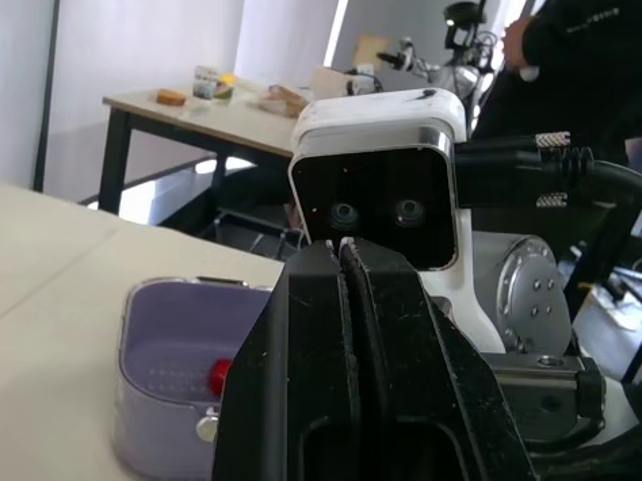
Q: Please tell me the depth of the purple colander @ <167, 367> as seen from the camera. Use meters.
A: Seen from the camera, the purple colander @ <167, 367> lies at a depth of 0.389 meters.
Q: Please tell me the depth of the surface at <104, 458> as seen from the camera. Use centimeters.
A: The surface at <104, 458> is at a depth of 33.2 centimeters.
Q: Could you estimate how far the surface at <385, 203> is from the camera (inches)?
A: In this image, the depth of the surface at <385, 203> is roughly 5.7 inches.
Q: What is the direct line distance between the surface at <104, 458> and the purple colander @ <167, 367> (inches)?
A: A string stretched from the surface at <104, 458> to the purple colander @ <167, 367> would measure 3.0 inches.
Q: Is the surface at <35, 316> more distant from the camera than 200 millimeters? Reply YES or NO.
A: YES.
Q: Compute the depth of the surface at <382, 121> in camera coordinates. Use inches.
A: The z-distance from the camera to the surface at <382, 121> is 5.4 inches.
